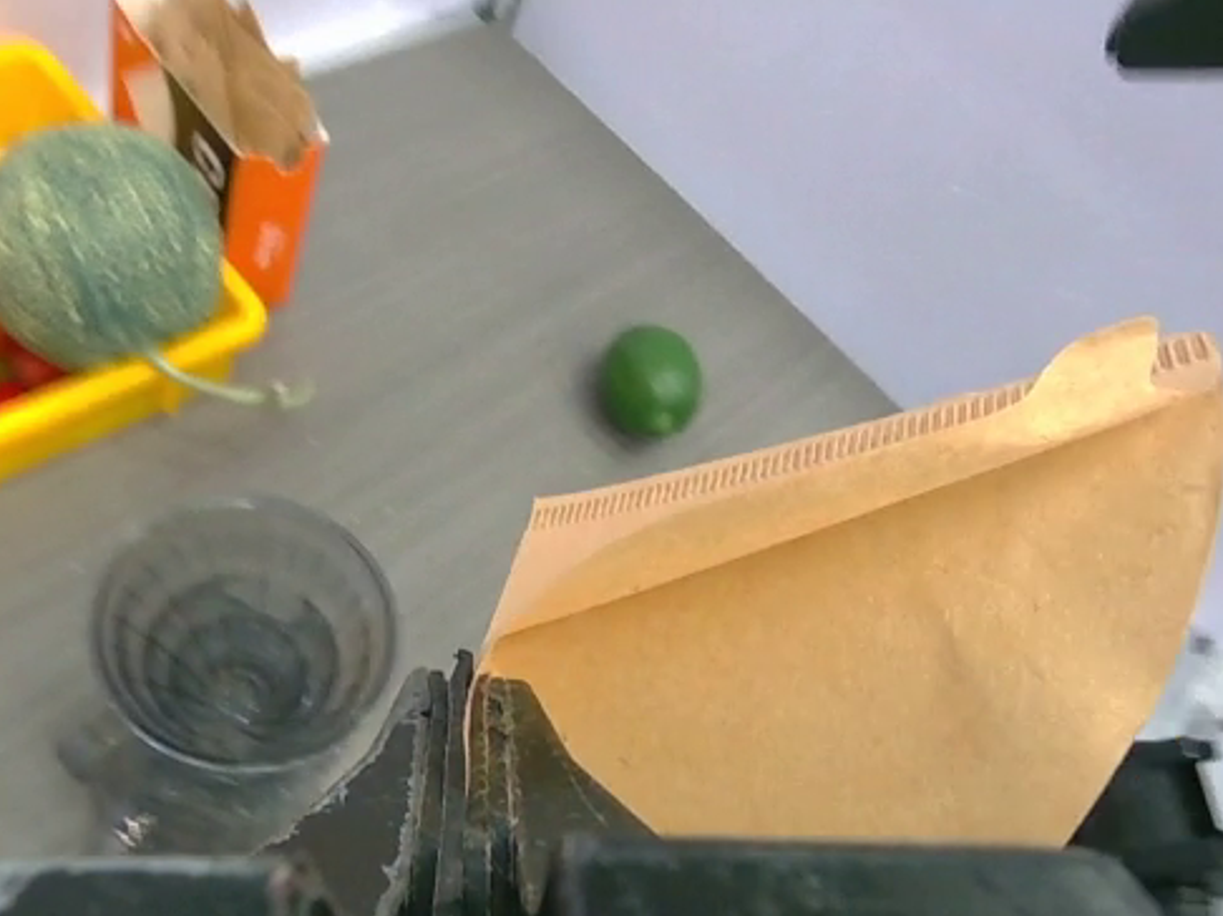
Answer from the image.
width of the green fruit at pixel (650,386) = 0.065 metres
